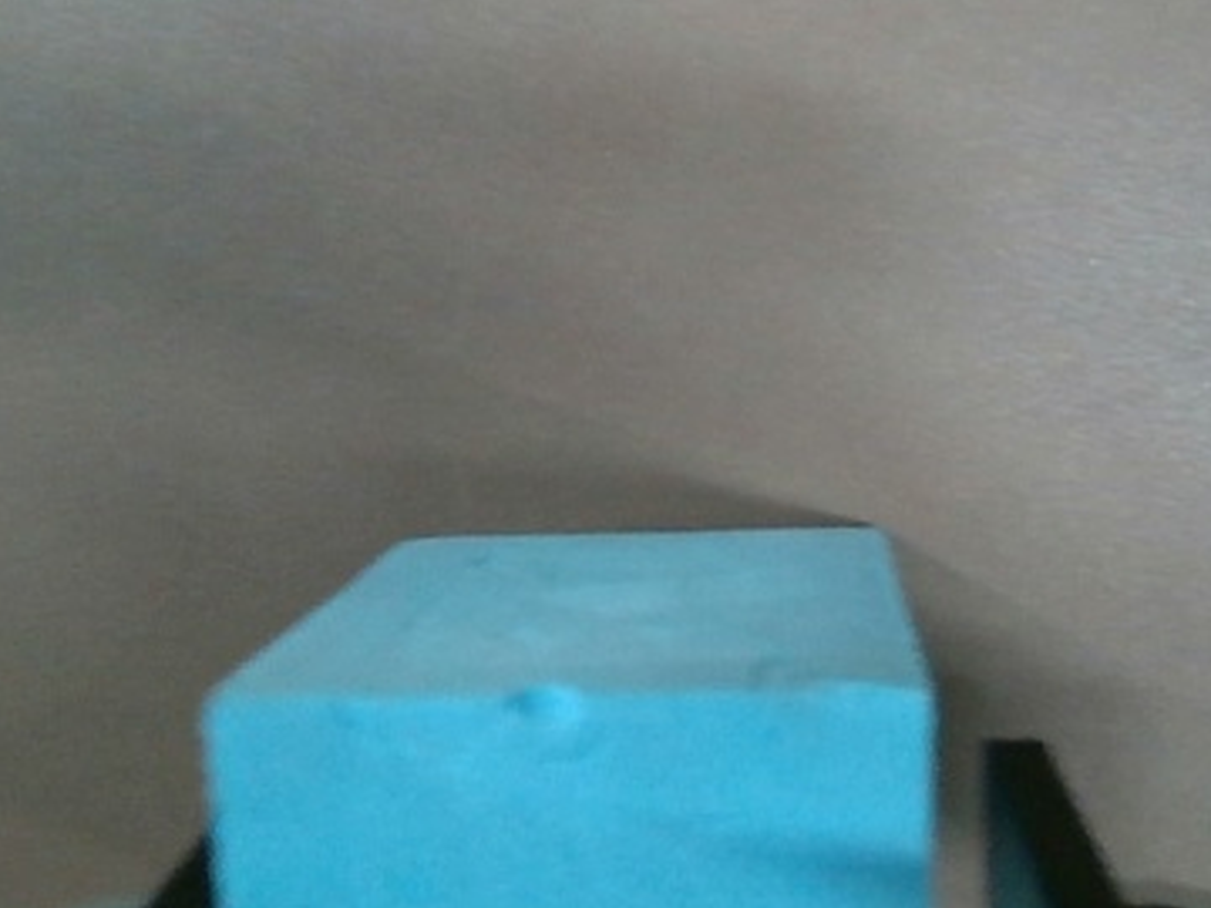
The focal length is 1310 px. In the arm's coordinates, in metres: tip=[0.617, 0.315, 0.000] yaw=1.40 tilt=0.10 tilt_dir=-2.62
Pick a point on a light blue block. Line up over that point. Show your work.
Light blue block: pixel (573, 802)
Spot straight below the gripper: (662, 778)
Gap right in the picture: about 0.000 m
Gap up in the picture: about 0.022 m
Picture right, in the arm's axes = (cos(yaw), sin(yaw)) = (cos(1.40), sin(1.40)) = (0.170, 0.985)
Picture up, in the arm's axes = (-sin(yaw), cos(yaw)) = (-0.985, 0.170)
Move = gap right * picture right + gap up * picture up = 0.000 * (0.170, 0.985) + 0.022 * (-0.985, 0.170) = (-0.022, 0.004) m
Goal = tip + move = (0.617, 0.315) + (-0.022, 0.004) = (0.595, 0.319) m
Length of the move = sqrt((-0.022)^2 + 0.004^2) = 0.022 m
Lined up already (within 0.02 m)? 0.022 >= 0.02, so no
